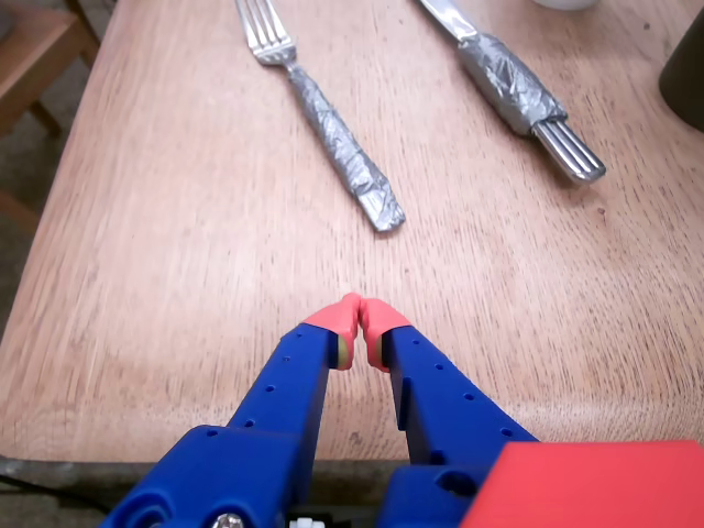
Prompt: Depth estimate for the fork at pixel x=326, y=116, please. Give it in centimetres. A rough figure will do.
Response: 24 cm

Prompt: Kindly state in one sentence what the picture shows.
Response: The picture shows a blue and red gripper above a wooden table on which two metal utensils with silver-wrapped handles are lying.

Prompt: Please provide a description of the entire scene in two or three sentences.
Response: A blue gripper with red fingertips is positioned over a light wooden table. A fork with its handle wrapped in silver tape lies on the left, and another metal utensil with a similarly wrapped handle lies on the right. A dark object and a white object are partly visible at the edges of the view, and part of a wooden piece of furniture appears in the upper left background.

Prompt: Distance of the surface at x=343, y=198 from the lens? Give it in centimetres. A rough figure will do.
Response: 23 cm

